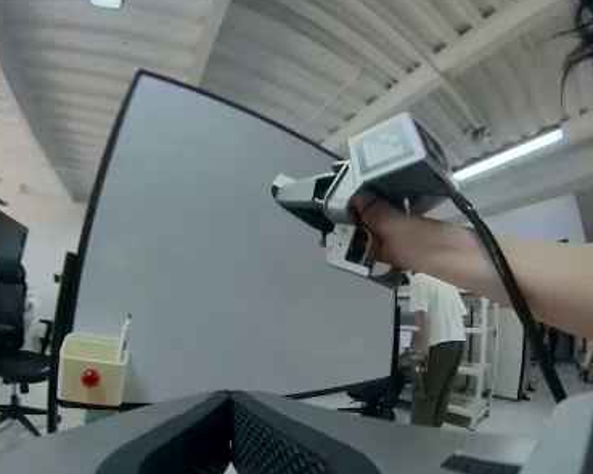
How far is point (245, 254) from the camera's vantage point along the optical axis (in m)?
0.586

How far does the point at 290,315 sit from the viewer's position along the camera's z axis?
24.52 inches

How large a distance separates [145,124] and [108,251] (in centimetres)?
34.3

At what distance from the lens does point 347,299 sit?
770 millimetres

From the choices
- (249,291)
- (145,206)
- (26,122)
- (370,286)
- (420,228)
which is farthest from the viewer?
(26,122)

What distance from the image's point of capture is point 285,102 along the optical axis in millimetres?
2153

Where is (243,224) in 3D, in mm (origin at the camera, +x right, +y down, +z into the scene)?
(-132, -34, 605)

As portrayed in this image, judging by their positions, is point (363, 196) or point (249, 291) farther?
point (249, 291)

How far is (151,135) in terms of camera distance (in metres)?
0.518

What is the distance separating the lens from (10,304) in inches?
36.32

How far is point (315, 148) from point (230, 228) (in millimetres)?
460

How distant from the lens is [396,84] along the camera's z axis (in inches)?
77.16

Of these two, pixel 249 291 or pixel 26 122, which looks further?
pixel 26 122

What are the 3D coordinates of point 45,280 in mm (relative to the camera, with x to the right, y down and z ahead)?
(-3839, 569, 2450)

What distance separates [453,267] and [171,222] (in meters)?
0.509

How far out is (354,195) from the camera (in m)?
0.251

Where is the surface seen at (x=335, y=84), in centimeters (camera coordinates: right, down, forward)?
(37.0, -128.8, 197.4)

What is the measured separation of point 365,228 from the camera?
0.264 meters

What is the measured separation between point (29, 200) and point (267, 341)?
16.062 ft

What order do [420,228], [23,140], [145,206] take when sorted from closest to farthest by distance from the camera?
1. [420,228]
2. [145,206]
3. [23,140]

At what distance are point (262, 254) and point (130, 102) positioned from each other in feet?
1.762

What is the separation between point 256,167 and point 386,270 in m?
0.522

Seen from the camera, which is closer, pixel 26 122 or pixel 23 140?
pixel 26 122
